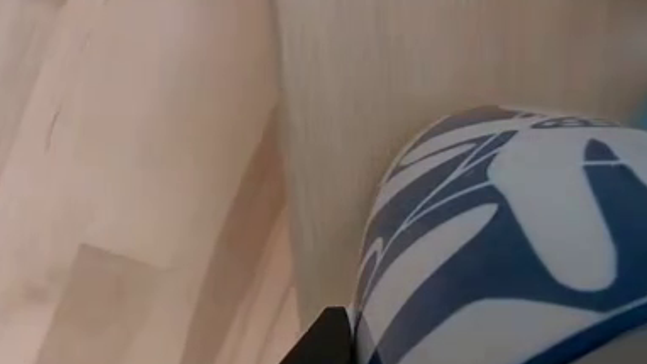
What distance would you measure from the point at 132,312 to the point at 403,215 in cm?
23.7

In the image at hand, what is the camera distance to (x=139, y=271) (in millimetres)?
297

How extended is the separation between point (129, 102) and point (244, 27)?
70 mm

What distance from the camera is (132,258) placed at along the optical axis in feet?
0.968

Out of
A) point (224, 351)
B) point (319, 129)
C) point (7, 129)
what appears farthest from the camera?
point (224, 351)

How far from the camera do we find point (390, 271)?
9.2 cm

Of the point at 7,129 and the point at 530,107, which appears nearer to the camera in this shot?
the point at 530,107

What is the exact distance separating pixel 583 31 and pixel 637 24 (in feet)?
0.067

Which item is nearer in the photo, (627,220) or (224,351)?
(627,220)

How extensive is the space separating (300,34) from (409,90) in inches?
1.41

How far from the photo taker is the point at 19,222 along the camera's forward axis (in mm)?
276

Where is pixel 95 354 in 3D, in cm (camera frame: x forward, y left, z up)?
(29.8, 12.8, -9.7)

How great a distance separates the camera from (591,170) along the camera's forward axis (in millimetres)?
88

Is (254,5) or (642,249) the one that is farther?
(254,5)

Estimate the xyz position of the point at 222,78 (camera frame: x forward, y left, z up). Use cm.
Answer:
(29.3, 5.3, 5.3)

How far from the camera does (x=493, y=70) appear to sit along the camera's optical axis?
0.172 meters

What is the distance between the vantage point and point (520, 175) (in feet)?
0.310

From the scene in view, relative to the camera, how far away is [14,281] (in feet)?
0.917

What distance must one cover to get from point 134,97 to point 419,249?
229 mm

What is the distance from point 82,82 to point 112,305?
0.390ft

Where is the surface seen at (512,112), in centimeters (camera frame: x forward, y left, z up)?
(15.0, -5.1, 1.8)

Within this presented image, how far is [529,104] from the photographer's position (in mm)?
178

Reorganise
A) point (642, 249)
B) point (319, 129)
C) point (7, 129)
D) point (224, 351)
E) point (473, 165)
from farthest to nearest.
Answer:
point (224, 351), point (7, 129), point (319, 129), point (473, 165), point (642, 249)
